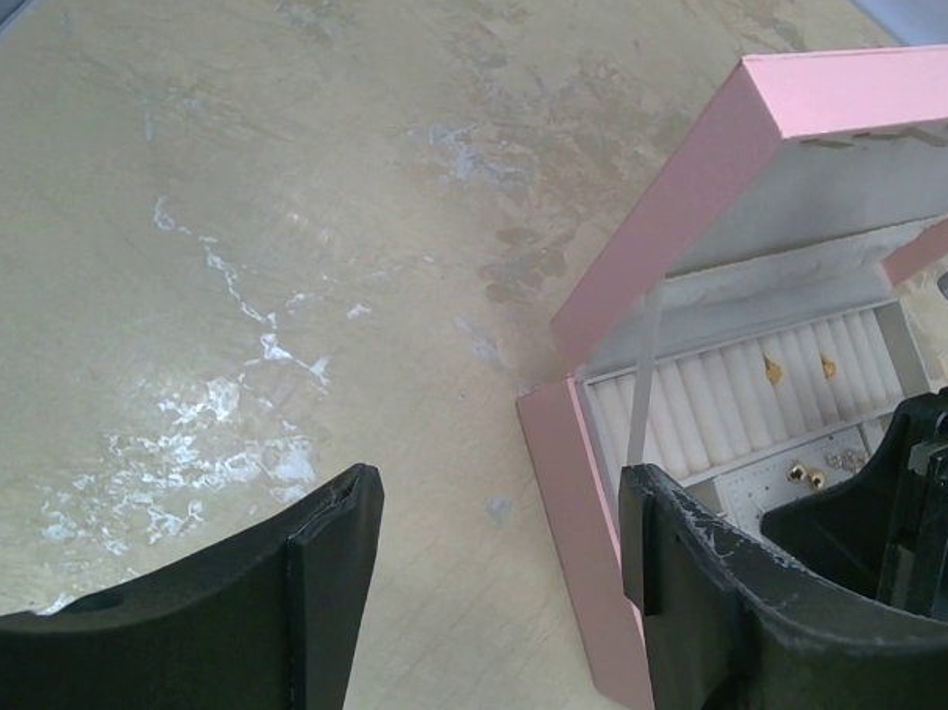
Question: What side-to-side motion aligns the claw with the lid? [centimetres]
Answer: Right 13.1 cm

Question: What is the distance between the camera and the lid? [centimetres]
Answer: 25.0 cm

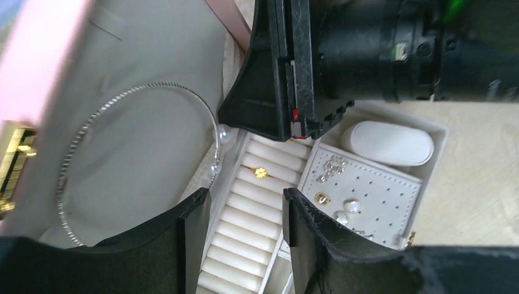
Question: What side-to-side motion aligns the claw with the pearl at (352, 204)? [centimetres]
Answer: Right 8.7 cm

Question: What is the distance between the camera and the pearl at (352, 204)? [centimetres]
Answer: 23.6 cm

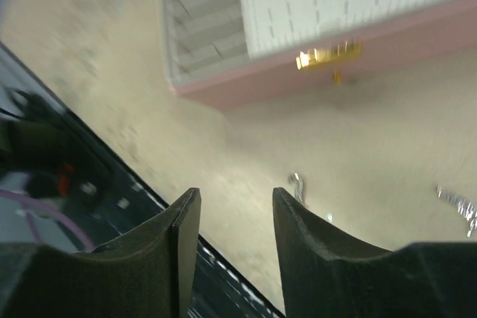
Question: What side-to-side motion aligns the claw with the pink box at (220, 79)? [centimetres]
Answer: Left 1.1 cm

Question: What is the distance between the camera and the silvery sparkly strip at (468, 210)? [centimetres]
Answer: 20.1 cm

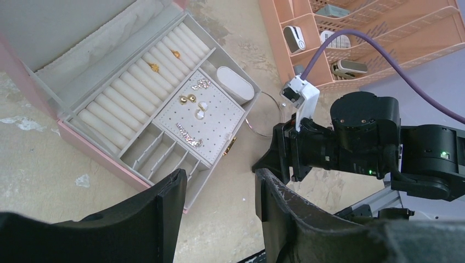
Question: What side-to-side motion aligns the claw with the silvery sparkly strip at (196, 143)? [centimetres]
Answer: Left 4.5 cm

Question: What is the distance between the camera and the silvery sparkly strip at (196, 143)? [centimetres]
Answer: 31.1 cm

